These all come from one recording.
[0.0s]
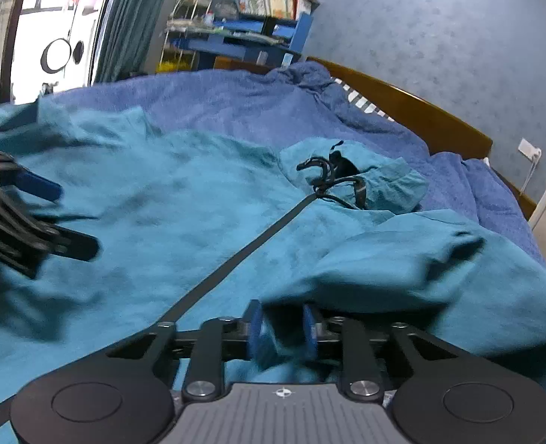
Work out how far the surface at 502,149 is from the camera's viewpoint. Roughly 1.56 meters from the viewpoint.
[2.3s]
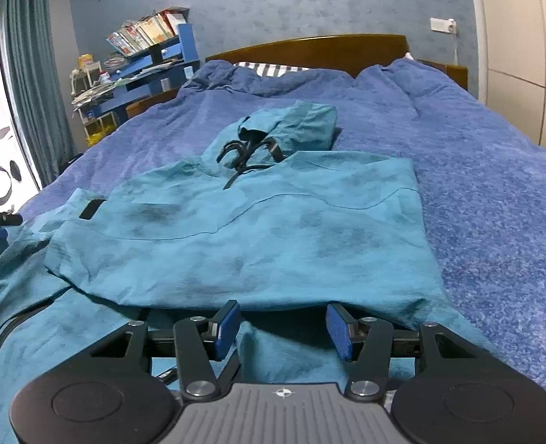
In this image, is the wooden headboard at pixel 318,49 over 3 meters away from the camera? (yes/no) No
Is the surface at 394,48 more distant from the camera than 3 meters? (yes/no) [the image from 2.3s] No
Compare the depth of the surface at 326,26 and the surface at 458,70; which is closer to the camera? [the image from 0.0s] Should be the surface at 458,70.
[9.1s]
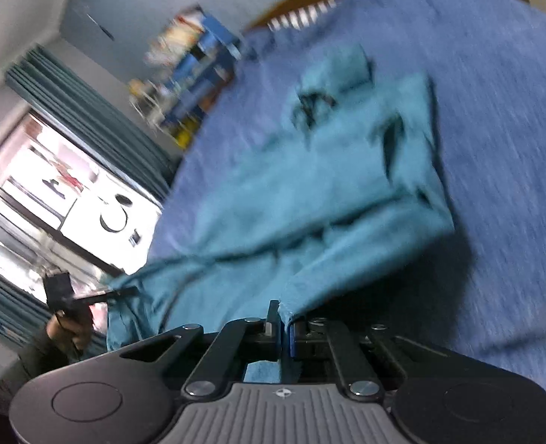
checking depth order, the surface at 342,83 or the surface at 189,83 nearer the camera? I'd say the surface at 342,83.
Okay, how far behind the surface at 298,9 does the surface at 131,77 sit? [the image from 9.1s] By about 1.11 meters.
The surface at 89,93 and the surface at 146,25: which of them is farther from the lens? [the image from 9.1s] The surface at 89,93 sits farther back.
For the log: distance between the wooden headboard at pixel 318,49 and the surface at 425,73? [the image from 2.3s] Around 1.07 meters.
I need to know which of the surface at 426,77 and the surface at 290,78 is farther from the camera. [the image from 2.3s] The surface at 290,78 sits farther back.
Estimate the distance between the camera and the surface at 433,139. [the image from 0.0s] The camera is 1.79 meters from the surface at 433,139.
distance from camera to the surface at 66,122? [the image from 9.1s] It's roughly 2.46 meters from the lens.
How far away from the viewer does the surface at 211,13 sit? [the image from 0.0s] Maybe 2.18 meters.
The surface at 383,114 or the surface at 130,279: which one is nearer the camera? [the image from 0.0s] The surface at 130,279 is the nearer one.
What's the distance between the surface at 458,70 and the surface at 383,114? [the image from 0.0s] That's roughly 0.75 meters.
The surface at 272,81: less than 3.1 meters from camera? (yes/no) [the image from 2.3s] Yes
